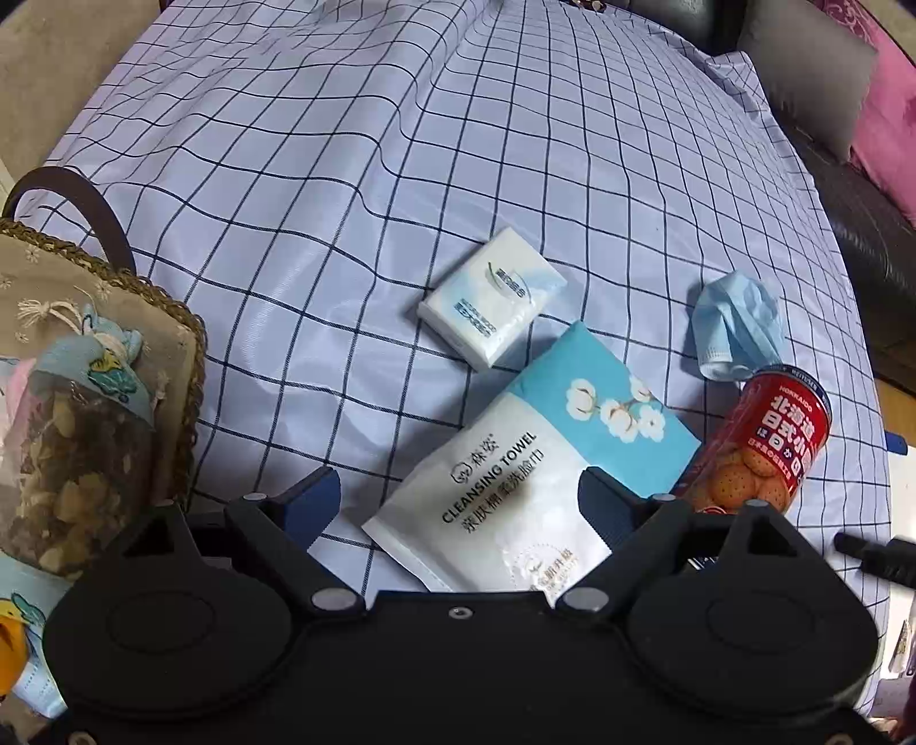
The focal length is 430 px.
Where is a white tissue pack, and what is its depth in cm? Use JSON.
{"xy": [490, 297], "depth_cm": 23.1}
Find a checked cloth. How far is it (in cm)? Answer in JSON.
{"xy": [344, 172], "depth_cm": 22.7}
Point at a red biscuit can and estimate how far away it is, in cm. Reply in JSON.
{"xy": [762, 447], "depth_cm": 19.2}
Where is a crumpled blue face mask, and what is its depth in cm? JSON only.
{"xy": [736, 327], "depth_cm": 25.7}
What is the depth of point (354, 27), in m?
0.292
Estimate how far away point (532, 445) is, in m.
0.187
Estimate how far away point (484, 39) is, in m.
0.364
